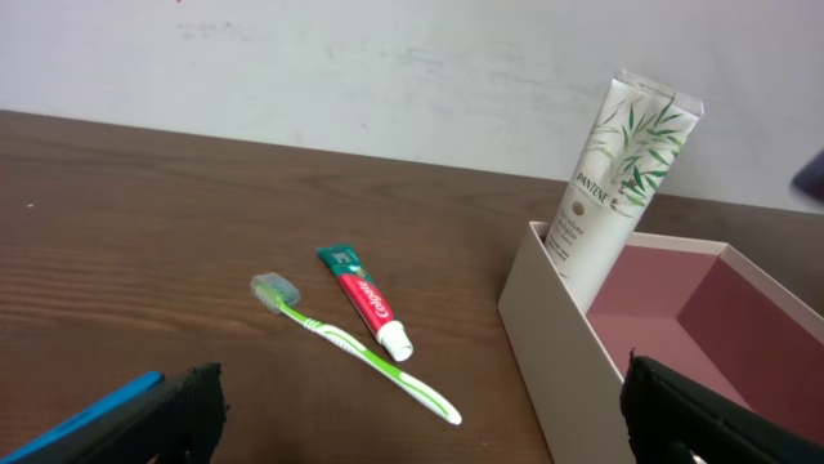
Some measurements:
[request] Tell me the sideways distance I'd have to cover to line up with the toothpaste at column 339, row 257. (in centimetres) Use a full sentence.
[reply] The sideways correction needed to align the end effector with the toothpaste at column 339, row 257 is 6.8 centimetres to the left.
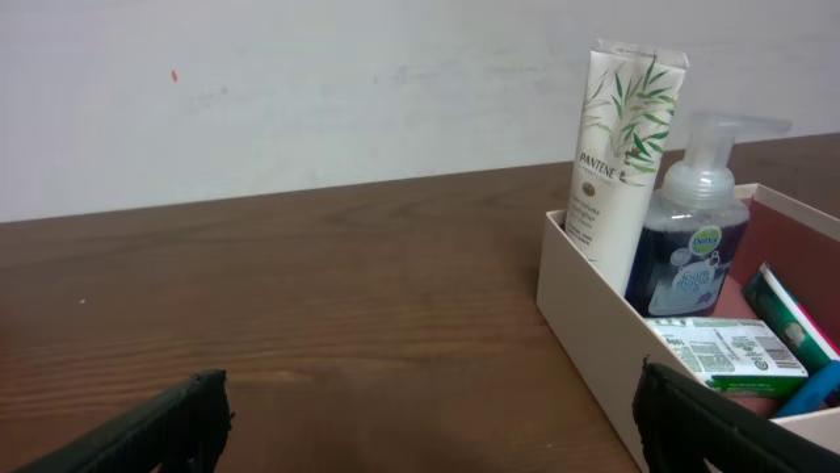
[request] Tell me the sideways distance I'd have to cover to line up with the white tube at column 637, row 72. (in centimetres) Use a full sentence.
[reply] The sideways correction needed to align the end effector with the white tube at column 637, row 72 is 11.9 centimetres to the right.
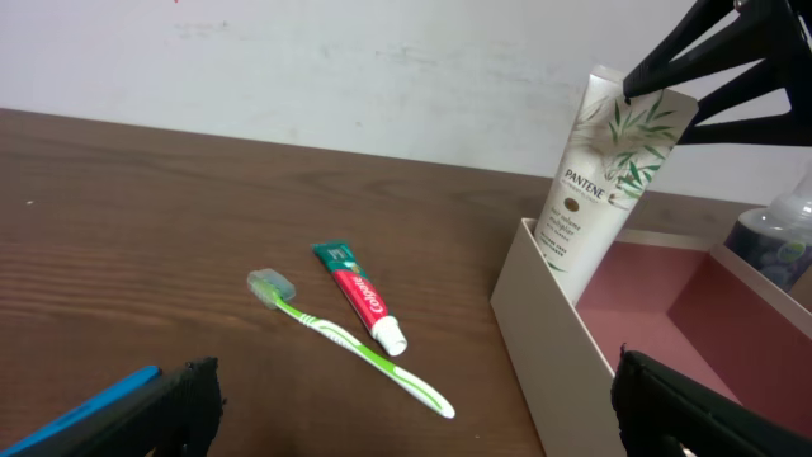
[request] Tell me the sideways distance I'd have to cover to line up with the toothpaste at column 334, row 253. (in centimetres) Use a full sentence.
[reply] The sideways correction needed to align the end effector with the toothpaste at column 334, row 253 is 6.8 centimetres to the left.
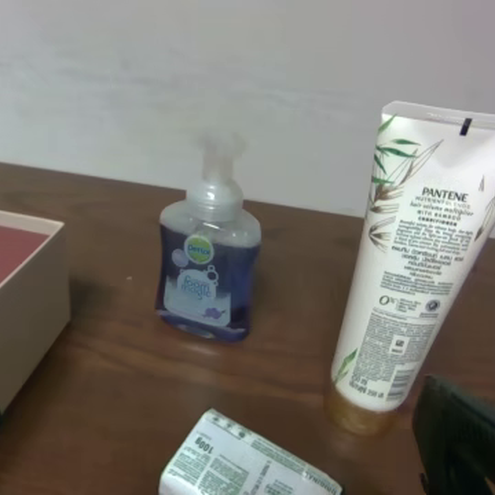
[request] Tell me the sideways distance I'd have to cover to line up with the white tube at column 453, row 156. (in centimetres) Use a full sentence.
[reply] The sideways correction needed to align the end effector with the white tube at column 453, row 156 is 12.7 centimetres to the right.
